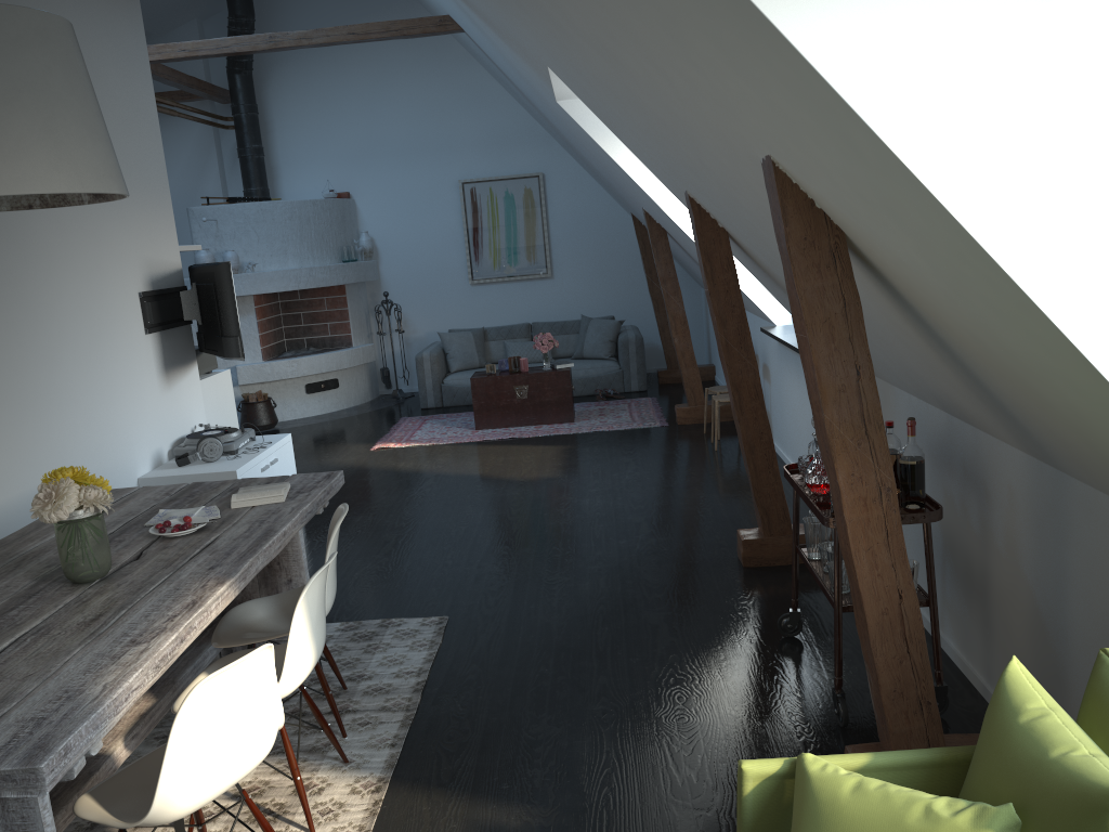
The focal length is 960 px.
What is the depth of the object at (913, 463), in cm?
323.4
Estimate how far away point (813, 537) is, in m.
3.67
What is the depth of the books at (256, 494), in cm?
386.7
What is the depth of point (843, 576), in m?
3.33
